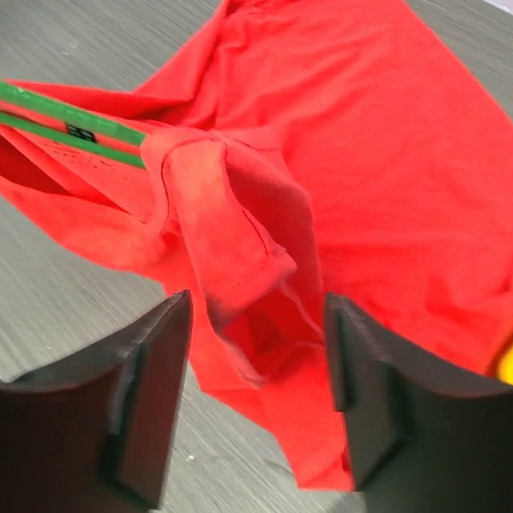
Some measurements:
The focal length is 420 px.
Work out how far left or right the red fabric at (329,111) is from the claw. (in centimeters) 7.4 cm right
How much more forward travel do the fingers need to be level with the red fabric at (329,111) in centimeters? 35.1 cm
